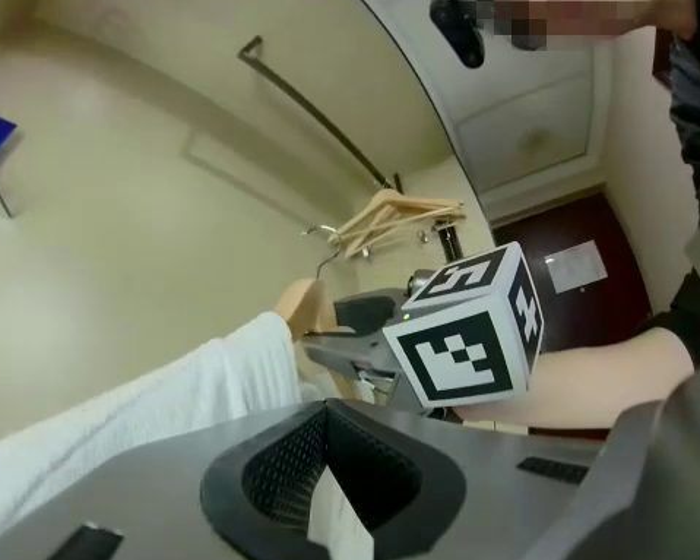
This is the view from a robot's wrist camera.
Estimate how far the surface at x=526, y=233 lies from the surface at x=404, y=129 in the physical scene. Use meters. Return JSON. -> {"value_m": 1.120}
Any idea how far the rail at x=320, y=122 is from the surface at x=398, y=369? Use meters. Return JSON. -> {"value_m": 0.671}
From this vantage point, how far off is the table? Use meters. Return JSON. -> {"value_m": null}
